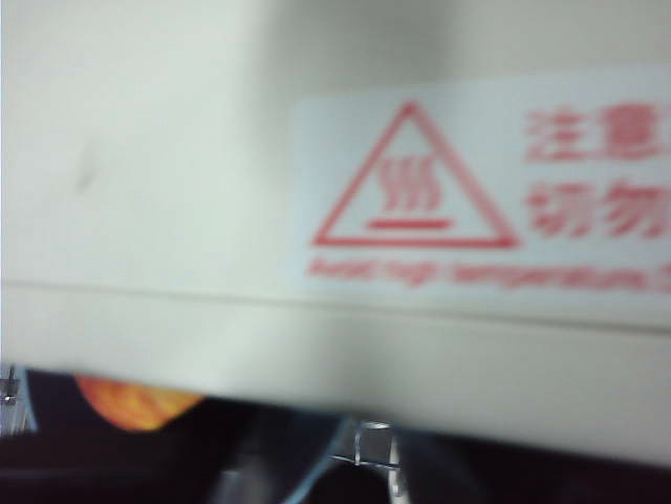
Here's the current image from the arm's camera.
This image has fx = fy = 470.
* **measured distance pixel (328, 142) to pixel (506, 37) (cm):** 2.6
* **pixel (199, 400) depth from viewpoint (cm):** 8.7
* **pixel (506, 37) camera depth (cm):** 5.9
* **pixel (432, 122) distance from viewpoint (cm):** 6.2
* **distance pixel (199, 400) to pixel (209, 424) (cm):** 2.1
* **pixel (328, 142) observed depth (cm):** 6.7
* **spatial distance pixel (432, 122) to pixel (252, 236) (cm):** 3.1
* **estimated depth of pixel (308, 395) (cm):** 6.7
